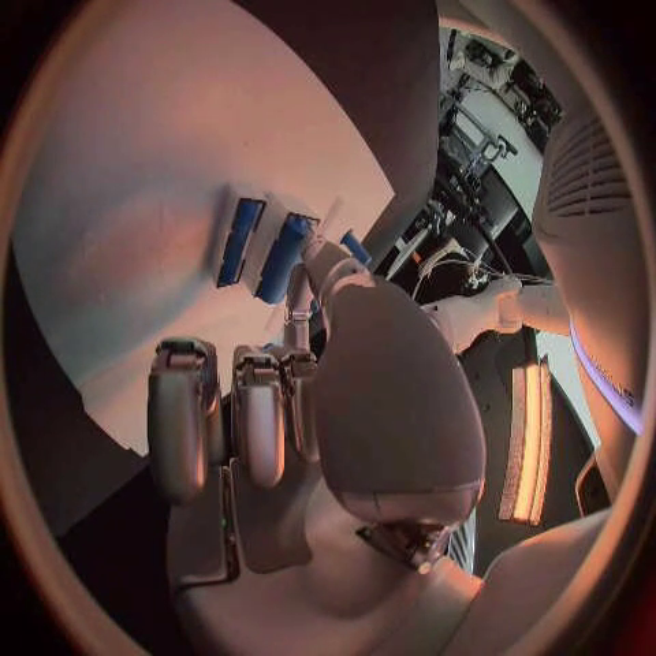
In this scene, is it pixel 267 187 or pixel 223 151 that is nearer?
pixel 223 151

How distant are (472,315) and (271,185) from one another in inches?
18.45

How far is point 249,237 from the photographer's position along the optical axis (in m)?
0.10

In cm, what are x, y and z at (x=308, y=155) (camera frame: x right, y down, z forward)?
(-1.0, -9.3, 10.3)

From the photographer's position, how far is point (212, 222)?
0.09 m

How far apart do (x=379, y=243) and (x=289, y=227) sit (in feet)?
1.26

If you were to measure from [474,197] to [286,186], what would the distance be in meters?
0.68

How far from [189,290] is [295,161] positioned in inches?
3.90

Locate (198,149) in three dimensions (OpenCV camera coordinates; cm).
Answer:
(-5.5, -6.3, 5.5)

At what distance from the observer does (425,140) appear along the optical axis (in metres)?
0.20

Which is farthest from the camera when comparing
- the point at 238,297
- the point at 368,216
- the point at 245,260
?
the point at 368,216

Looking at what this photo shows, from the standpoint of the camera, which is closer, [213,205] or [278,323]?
[213,205]

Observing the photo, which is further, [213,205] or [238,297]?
[238,297]

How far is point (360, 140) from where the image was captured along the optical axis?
12.3cm

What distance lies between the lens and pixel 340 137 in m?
0.11

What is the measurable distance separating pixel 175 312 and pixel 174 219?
2.34 inches

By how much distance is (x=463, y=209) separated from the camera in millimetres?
454

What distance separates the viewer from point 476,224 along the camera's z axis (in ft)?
1.50

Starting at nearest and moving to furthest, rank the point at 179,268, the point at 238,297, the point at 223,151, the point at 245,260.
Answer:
1. the point at 223,151
2. the point at 179,268
3. the point at 245,260
4. the point at 238,297

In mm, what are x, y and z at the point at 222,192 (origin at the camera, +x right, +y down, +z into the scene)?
(-54, -58, 80)

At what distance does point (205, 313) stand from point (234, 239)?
0.220 ft

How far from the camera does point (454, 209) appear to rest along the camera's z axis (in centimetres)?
49.2

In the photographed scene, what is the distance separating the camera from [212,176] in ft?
0.23
